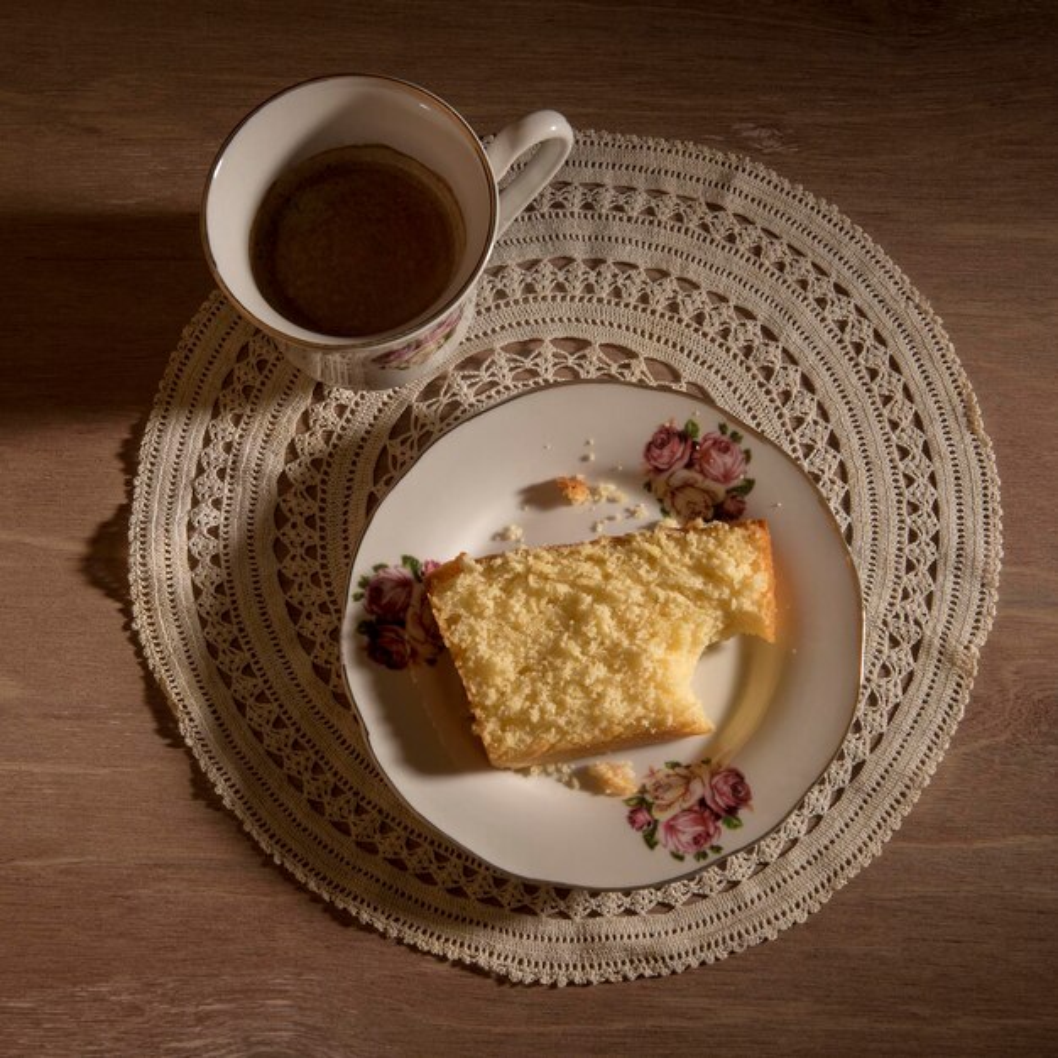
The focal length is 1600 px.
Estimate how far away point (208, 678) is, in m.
0.484
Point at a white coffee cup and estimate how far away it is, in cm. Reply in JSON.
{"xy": [408, 136], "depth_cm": 45.9}
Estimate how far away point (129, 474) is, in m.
0.495
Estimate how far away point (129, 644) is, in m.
0.490
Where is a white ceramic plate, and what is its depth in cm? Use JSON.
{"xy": [732, 676], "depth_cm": 48.3}
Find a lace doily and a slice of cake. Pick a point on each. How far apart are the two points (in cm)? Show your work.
Lace doily: at (543, 323), depth: about 49.6 cm
Slice of cake: at (599, 634), depth: about 46.8 cm
Difference in the image plane: about 9.6 cm
Depth difference = 49.6 - 46.8 = 2.8 cm
Total distance = sqrt(difference in the image plane^2 + depth difference^2) = sqrt(9.6^2 + 2.8^2) = 10.0 cm
